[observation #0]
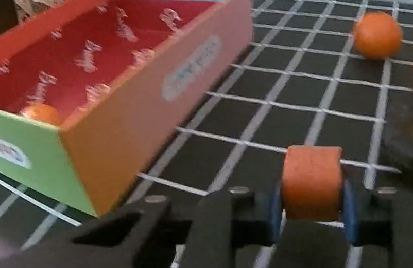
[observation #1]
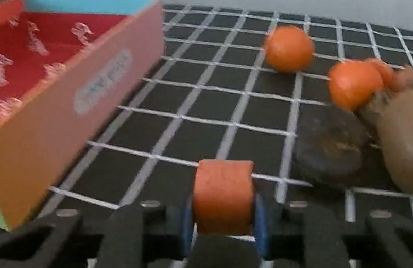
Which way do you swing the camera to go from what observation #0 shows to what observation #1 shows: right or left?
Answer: Right.
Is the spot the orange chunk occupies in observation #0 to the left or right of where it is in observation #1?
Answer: Right.
